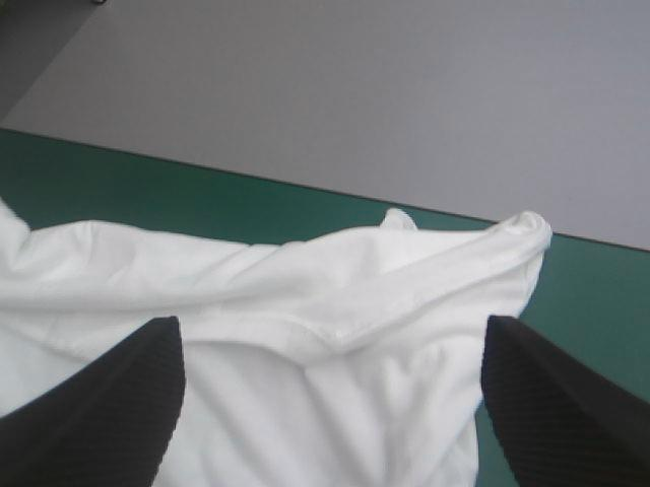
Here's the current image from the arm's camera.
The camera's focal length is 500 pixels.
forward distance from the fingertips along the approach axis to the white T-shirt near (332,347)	165 mm
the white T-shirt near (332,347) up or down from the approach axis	down
